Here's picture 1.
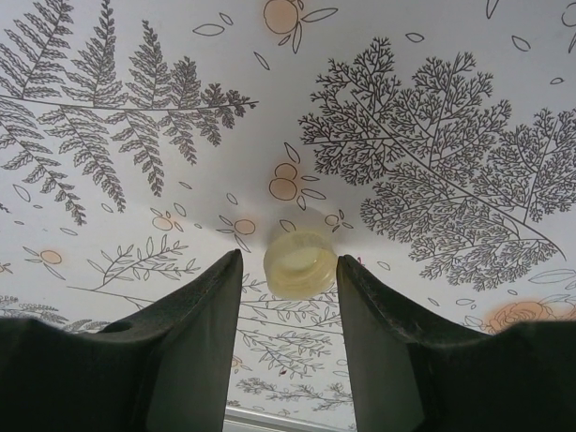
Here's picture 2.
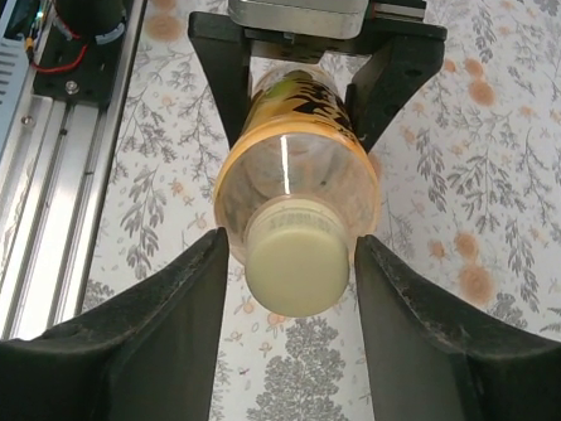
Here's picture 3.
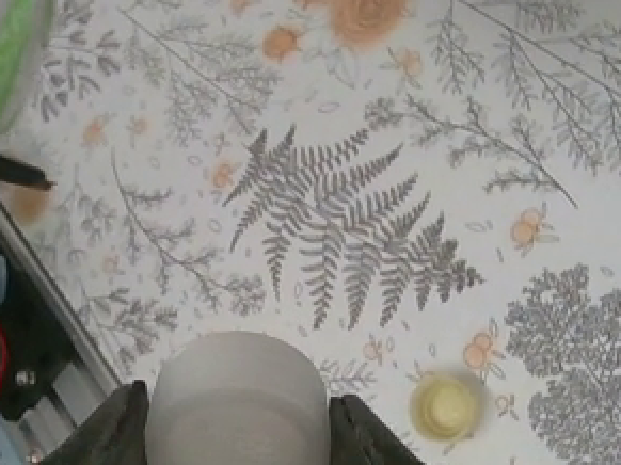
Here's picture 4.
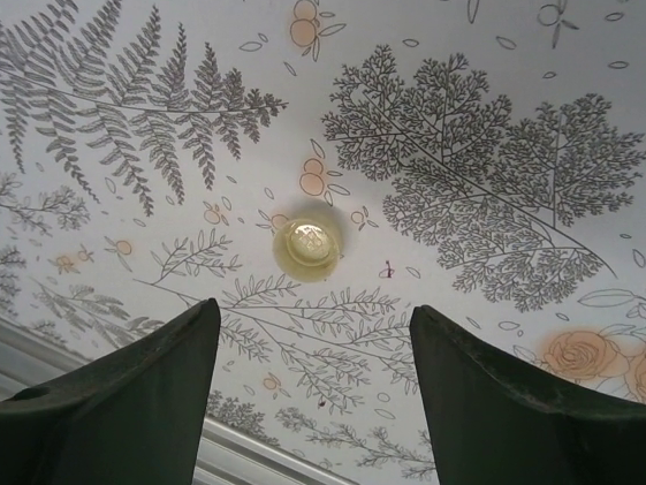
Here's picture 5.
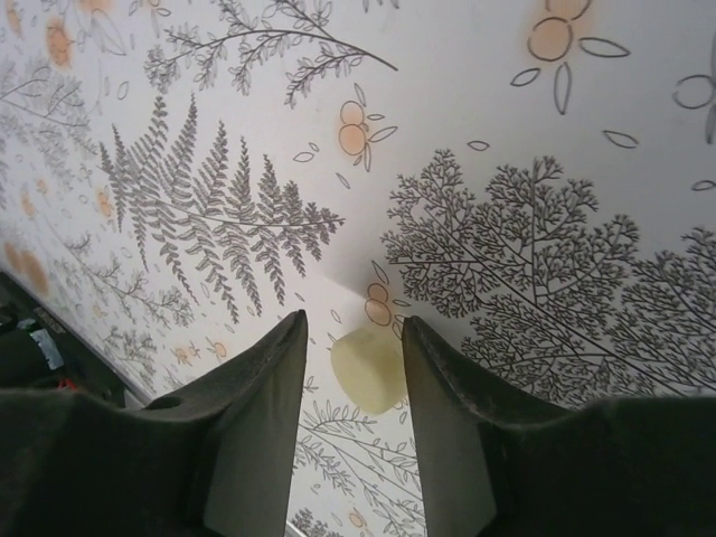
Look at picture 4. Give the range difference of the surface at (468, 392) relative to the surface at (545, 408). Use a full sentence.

The difference in camera distance, the surface at (468, 392) minus the surface at (545, 408), is 28 mm.

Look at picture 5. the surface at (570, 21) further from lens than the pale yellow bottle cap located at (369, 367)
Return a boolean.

False

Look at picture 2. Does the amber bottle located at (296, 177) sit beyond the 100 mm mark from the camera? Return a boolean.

True

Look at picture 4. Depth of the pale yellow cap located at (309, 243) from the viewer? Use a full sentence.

From the lens, the pale yellow cap located at (309, 243) is about 205 mm away.

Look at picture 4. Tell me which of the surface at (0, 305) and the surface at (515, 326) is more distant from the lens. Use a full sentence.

Depth comparison of the surface at (0, 305) and the surface at (515, 326): the farther is the surface at (0, 305).

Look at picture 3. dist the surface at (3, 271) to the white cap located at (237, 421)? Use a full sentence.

The 3D distance between the surface at (3, 271) and the white cap located at (237, 421) comes to 457 mm.

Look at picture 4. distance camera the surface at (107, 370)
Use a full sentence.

The photo places the surface at (107, 370) at a depth of 86 mm.

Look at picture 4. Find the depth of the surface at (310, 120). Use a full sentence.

Measured from the camera, the surface at (310, 120) is 187 mm away.

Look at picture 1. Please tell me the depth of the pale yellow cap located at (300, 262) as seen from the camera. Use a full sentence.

From the lens, the pale yellow cap located at (300, 262) is about 153 mm away.

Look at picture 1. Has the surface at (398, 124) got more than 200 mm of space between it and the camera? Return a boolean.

False

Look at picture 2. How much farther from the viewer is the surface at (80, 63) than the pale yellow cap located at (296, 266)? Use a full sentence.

Along the depth axis, the surface at (80, 63) lies beyond the pale yellow cap located at (296, 266) by 342 mm.

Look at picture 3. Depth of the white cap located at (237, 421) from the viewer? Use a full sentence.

The white cap located at (237, 421) is at a depth of 134 mm.

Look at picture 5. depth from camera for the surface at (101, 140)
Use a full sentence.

The distance from the camera to the surface at (101, 140) comes out to 227 mm.

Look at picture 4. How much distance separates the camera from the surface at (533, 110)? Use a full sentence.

The range from the camera to the surface at (533, 110) is 168 mm.

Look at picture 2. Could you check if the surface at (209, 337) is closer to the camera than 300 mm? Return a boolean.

True

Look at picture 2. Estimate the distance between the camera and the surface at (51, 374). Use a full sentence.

From where the picture was taken, the surface at (51, 374) is about 47 mm away.

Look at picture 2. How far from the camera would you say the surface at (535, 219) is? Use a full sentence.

The surface at (535, 219) lies at roughly 574 mm from the camera.

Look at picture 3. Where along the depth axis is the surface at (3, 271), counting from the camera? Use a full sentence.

The camera is separated from the surface at (3, 271) by 548 mm.

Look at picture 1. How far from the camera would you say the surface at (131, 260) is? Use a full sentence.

The surface at (131, 260) sits 165 mm from the camera.

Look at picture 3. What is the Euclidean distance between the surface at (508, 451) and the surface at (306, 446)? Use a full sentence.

The real-world distance between the surface at (508, 451) and the surface at (306, 446) is approximately 254 mm.

